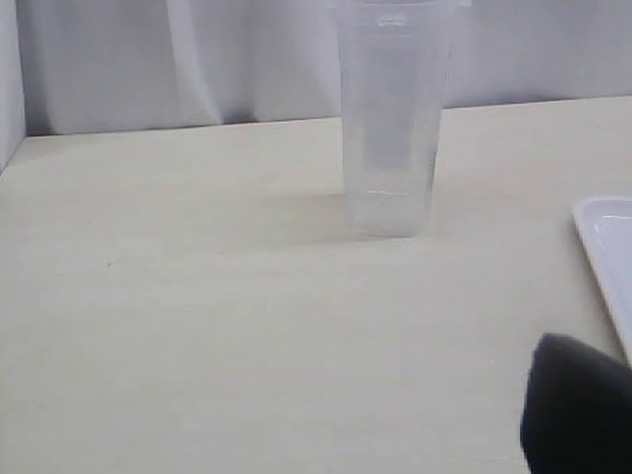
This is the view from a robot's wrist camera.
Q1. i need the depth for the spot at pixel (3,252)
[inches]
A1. 19.2 inches.

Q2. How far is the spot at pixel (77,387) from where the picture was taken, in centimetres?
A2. 37.2 centimetres.

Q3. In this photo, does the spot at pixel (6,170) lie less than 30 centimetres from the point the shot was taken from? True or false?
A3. False.

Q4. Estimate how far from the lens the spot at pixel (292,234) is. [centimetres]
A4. 49.9 centimetres.

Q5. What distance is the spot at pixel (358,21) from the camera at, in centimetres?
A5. 41.2 centimetres.

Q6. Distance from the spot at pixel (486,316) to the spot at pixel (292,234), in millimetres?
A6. 153 millimetres.

